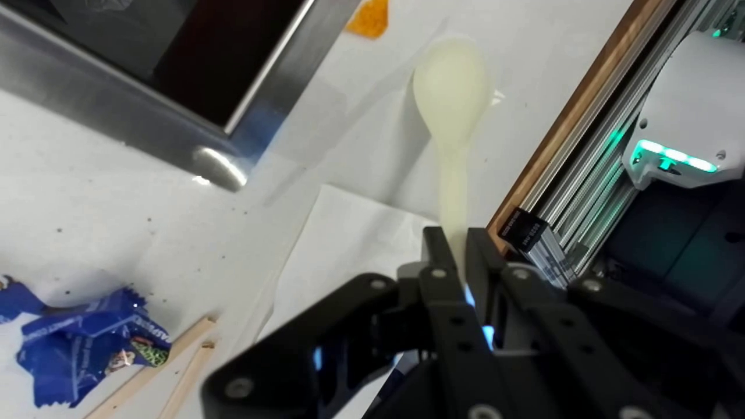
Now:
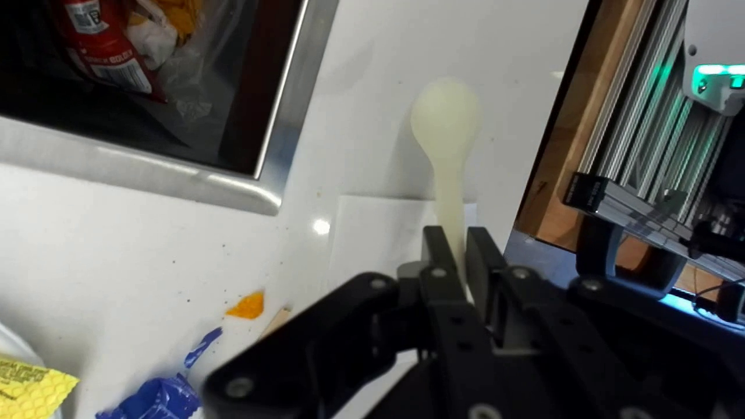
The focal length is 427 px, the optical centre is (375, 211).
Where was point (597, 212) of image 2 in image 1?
[528, 251]
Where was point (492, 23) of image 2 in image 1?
[532, 32]
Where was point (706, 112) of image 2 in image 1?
[623, 181]
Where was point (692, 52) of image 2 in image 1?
[643, 125]
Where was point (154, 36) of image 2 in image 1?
out of view
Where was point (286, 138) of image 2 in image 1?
[285, 88]
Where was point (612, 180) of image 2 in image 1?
[550, 225]
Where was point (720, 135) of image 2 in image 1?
[626, 204]
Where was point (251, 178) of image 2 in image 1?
[221, 131]
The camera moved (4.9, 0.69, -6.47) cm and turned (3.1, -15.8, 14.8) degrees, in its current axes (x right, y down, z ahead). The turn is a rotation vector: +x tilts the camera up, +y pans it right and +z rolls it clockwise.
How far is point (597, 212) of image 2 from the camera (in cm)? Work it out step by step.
Match in image 1: (528, 251)
Lens distortion: small
With the camera's turn undone = (528, 251) rotated by (-3.1, 15.8, -14.8) degrees = (689, 219)
Parallax in x = 689 - 597 = 92 px
Pixels from centre = 689 - 375 = 314 px
Depth = (focal length · move right - pixels from centre · move ahead) / parallax = (427 · 4.9 - 314 · (-6.47)) / 92 = (2092.3 - (-2031.58)) / 92 = 4123.88 / 92 = 44.8 cm
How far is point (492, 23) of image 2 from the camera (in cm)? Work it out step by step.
Match in image 1: (532, 32)
Lens distortion: small
With the camera's turn undone = (532, 32) rotated by (-3.1, 15.8, -14.8) degrees = (619, -18)
Parallax in x = 619 - 492 = 127 px
Pixels from centre = 619 - 375 = 244 px
Depth = (focal length · move right - pixels from centre · move ahead) / parallax = (427 · 4.9 - 244 · (-6.47)) / 127 = (2092.3 - (-1578.68)) / 127 = 3670.98 / 127 = 28.9 cm
